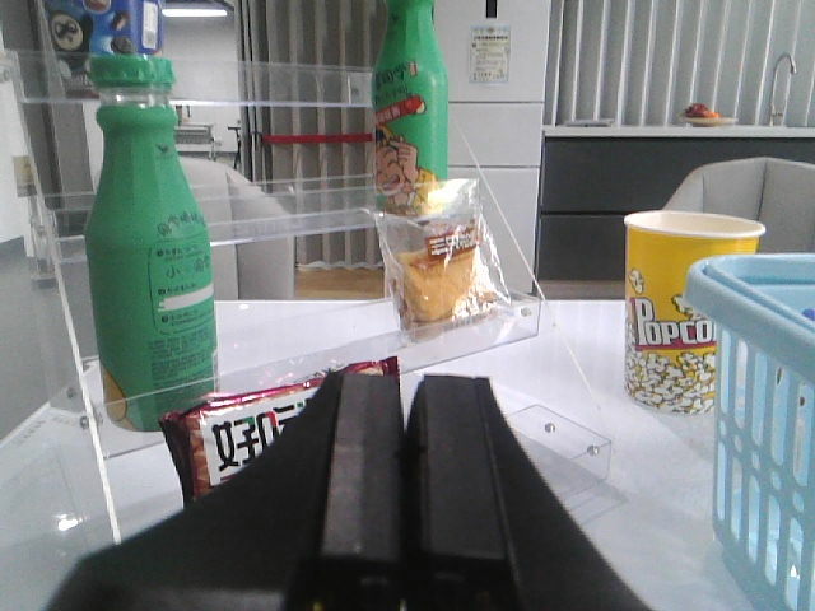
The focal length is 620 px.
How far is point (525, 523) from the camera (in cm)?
7.5
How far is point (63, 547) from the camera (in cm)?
41.1
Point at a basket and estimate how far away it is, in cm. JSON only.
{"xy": [757, 298], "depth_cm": 32.1}
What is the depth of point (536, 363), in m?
0.718
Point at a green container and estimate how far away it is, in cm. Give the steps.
Location: (145, 234)
Opposite edges: (128, 56), (165, 411)
Size in pixels = sqrt((165 - 128)^2 + (411 - 56)^2) = 357 px
Real size: about 18.8 cm
Depth = focal length * real size / size in pixels = 620 * 18.8 / 357 = 32.6 cm
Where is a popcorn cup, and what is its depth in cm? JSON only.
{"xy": [669, 340], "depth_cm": 57.7}
